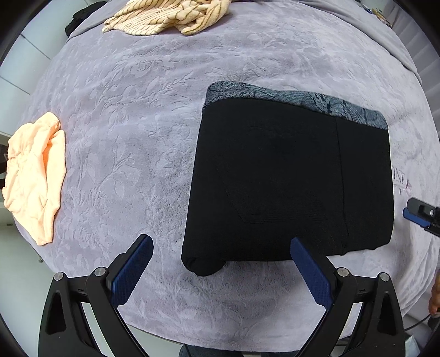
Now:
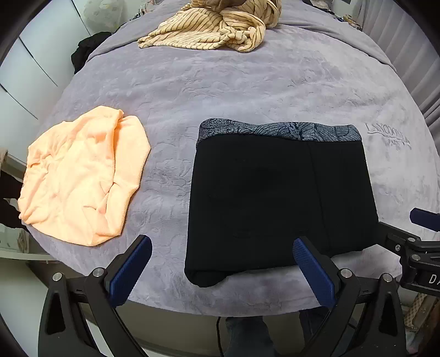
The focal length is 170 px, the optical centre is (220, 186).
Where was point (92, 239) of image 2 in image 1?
[39, 240]
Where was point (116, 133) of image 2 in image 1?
[47, 151]
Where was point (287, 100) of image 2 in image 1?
hidden
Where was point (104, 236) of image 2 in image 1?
[42, 241]
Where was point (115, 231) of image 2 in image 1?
[48, 239]
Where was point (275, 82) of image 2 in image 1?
[202, 82]
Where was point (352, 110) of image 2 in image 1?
hidden
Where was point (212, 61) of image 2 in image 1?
[141, 54]
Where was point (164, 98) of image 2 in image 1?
[85, 110]
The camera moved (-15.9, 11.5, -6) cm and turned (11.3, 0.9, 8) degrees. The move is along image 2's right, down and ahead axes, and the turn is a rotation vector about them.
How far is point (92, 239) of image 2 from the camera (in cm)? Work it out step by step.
Same point in image 1: (39, 240)
Lens distortion: too large to triangulate
Estimated depth ≈ 20.6 cm
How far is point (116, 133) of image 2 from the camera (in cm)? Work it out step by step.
Same point in image 1: (47, 151)
Lens distortion: too large to triangulate
Estimated depth ≈ 25.3 cm
